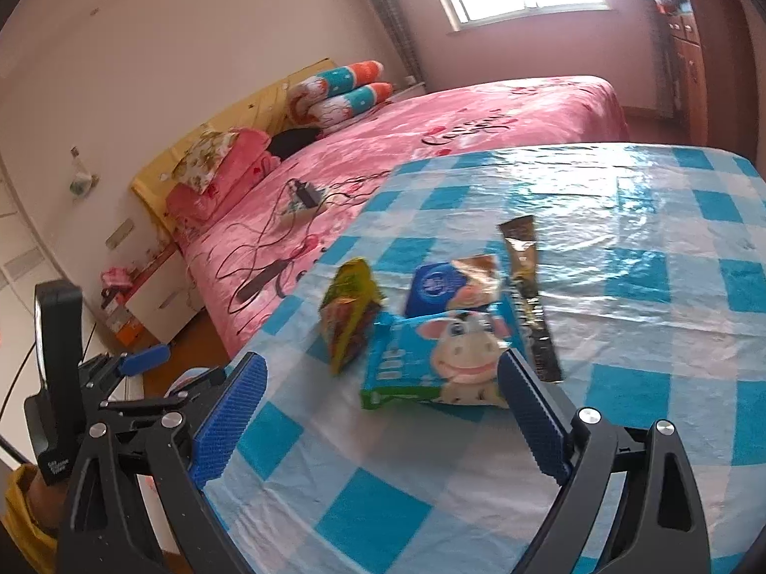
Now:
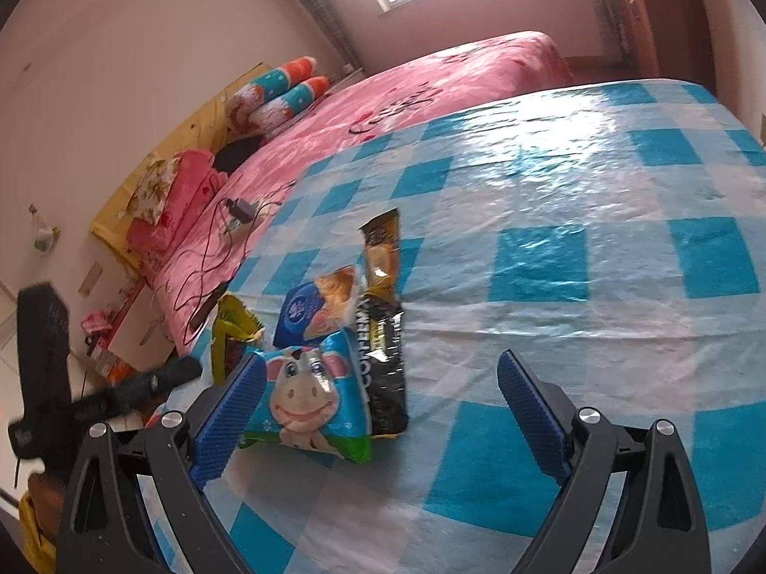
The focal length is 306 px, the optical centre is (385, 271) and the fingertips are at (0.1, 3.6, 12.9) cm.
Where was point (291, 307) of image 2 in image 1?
[426, 282]
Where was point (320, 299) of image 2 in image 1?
[462, 278]
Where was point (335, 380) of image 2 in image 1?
[504, 339]
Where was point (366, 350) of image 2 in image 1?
[524, 318]
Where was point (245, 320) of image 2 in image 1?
[368, 288]
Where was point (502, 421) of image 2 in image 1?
[625, 378]
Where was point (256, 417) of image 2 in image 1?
[412, 374]
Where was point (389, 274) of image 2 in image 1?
[533, 264]
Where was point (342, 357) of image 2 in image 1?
[506, 321]
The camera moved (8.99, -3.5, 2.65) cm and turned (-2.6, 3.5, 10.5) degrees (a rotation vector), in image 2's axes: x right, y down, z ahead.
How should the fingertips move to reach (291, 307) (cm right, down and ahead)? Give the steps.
Match in image 1: (426, 282)
Lens distortion: small
Corrected for the turn = (426, 282) rotated by (2.6, -3.5, -10.5) degrees = (407, 262)
Parallax in x = 407 - 291 = 116 px
Pixels from centre = 407 - 385 = 22 px
Depth = (focal length * move right - pixels from centre * move ahead) / parallax = (306 * 8.99 - 22 * 2.65) / 116 = (2750.94 - 58.3) / 116 = 2692.64 / 116 = 23.2 cm
Right of the camera ≈ -7.4 cm
Down from the camera ≈ 2.8 cm
From the fingertips = (right, down, depth) - fingertips = (-7.4, 2.8, 23.2) - (0.1, 3.6, 12.9) = (-7.5, -0.8, 10.3) cm
Would the fingertips close on that exact spot? no
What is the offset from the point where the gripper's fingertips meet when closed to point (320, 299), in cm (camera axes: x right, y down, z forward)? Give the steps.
Match in image 1: (462, 278)
Lens distortion: small
Corrected for the turn = (462, 278) rotated by (2.6, -3.5, -10.5) degrees = (441, 252)
Parallax in x = 441 - 320 = 121 px
Pixels from centre = 441 - 385 = 56 px
Depth = (focal length * move right - pixels from centre * move ahead) / parallax = (306 * 8.99 - 56 * 2.65) / 121 = (2750.94 - 148.4) / 121 = 2602.54 / 121 = 21.5 cm
Right of the camera = (x - centre x) * depth / focal length = (320 - 385) * 21.5 / 306 = -4.6 cm
Down from the camera = (y - centre y) * depth / focal length = (299 - 271) * 21.5 / 306 = 2.0 cm
From the fingertips = (right, down, depth) - fingertips = (-4.6, 2.0, 21.5) - (0.1, 3.6, 12.9) = (-4.7, -1.6, 8.6) cm
Would the fingertips close on that exact spot? no
